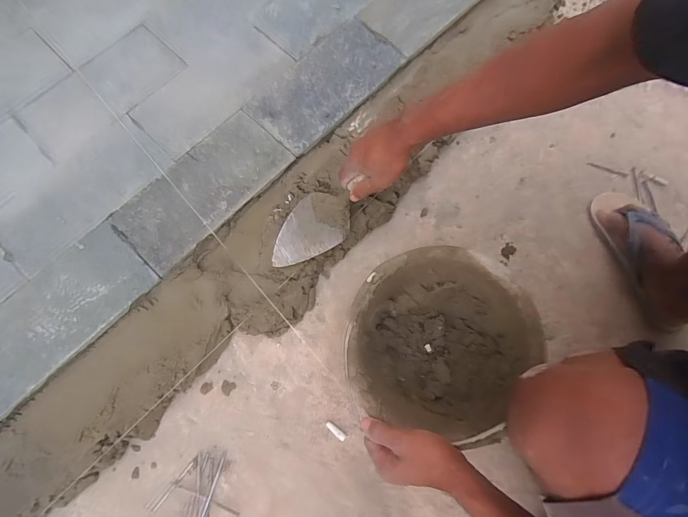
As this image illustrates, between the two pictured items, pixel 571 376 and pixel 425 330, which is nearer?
pixel 571 376

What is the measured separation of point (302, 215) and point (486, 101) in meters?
0.320

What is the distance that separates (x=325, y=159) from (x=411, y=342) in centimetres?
35.7

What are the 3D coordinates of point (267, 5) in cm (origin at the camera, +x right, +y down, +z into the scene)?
(-15.4, -51.4, 76.0)

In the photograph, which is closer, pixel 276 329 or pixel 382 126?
pixel 382 126

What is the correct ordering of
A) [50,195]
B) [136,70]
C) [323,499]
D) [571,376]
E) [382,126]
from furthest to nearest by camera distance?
1. [136,70]
2. [50,195]
3. [323,499]
4. [382,126]
5. [571,376]

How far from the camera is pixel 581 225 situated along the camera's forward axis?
2.257ft

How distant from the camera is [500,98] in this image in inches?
15.74

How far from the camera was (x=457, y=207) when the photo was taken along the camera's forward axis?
2.295 feet

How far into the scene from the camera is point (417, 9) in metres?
0.738

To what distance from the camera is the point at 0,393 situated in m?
0.557

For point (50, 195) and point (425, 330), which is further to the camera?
point (50, 195)

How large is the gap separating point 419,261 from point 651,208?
1.728 ft

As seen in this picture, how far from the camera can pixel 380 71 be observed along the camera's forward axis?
27.88 inches

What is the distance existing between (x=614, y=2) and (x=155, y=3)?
81.2 cm

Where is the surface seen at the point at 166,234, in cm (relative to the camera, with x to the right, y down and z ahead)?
(-29.7, -4.0, 62.6)

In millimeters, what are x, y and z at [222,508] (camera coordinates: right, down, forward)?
(-185, 382, 564)

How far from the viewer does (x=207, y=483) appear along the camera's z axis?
57.3cm

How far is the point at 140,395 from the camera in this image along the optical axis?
0.572m

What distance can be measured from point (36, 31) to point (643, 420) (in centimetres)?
110.5

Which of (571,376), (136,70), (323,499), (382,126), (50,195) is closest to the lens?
(571,376)

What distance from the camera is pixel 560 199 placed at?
0.699 meters

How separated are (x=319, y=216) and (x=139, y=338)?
0.348 meters
